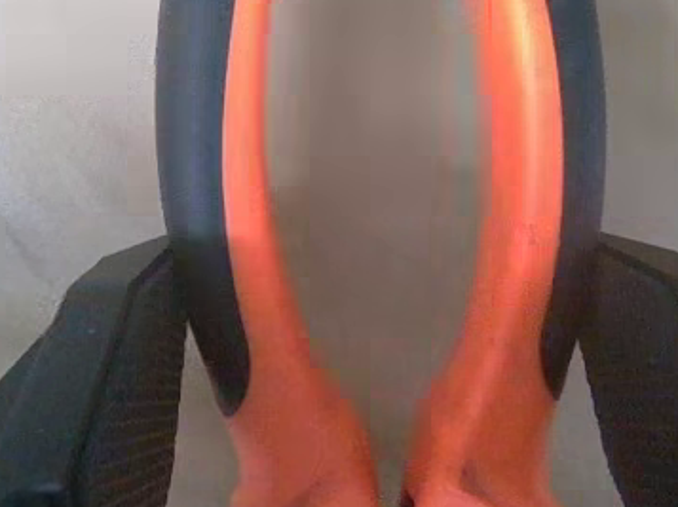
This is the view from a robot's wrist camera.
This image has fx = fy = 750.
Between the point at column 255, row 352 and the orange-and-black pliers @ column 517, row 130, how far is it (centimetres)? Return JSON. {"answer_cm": 3.8}
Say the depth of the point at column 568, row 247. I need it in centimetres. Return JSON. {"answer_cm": 8.3}
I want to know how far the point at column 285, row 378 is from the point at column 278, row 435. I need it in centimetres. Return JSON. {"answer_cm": 0.7}
